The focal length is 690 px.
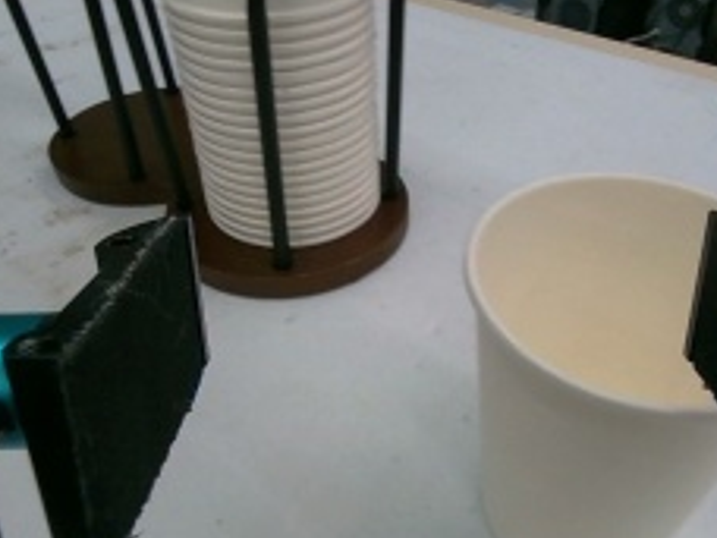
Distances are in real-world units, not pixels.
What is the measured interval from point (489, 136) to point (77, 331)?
326mm

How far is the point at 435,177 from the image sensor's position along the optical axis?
13.39 inches

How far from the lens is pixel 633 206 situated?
16.8 centimetres

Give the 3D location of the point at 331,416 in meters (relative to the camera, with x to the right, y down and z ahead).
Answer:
(-0.009, 0.049, 0.228)

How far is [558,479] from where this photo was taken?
0.468 ft

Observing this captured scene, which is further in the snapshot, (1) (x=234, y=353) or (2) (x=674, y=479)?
(1) (x=234, y=353)

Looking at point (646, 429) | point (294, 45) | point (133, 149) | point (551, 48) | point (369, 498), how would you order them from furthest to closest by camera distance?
point (551, 48), point (133, 149), point (294, 45), point (369, 498), point (646, 429)

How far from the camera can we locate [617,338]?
184mm

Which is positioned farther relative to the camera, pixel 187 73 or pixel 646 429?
pixel 187 73

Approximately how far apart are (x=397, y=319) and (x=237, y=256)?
0.230 ft

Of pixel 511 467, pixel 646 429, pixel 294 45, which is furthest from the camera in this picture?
pixel 294 45

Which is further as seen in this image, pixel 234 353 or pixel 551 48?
pixel 551 48

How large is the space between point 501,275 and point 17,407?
4.79 inches

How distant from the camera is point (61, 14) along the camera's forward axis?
0.547 metres

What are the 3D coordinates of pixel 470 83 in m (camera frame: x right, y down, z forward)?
(0.070, -0.114, 0.424)

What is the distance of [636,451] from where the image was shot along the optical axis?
124mm

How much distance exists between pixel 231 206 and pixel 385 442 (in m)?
0.116

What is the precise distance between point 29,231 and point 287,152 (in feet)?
0.467

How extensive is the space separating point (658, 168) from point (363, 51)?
0.175 m

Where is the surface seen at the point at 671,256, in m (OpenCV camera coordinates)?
(0.079, -0.003, 0.169)

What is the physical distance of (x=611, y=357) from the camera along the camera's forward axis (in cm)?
18.5

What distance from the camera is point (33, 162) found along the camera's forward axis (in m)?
0.369

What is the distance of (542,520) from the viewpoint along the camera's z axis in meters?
0.159
